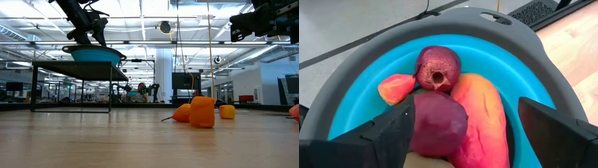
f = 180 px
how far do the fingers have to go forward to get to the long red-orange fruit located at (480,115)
~2.9 cm
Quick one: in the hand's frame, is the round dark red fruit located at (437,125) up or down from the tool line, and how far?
Down by 1.7 cm
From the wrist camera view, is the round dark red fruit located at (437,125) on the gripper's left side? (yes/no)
Yes
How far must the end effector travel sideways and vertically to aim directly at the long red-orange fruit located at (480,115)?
Right by 1.5 cm, then down by 2.8 cm
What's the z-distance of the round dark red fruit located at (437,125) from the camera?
~11.6 cm
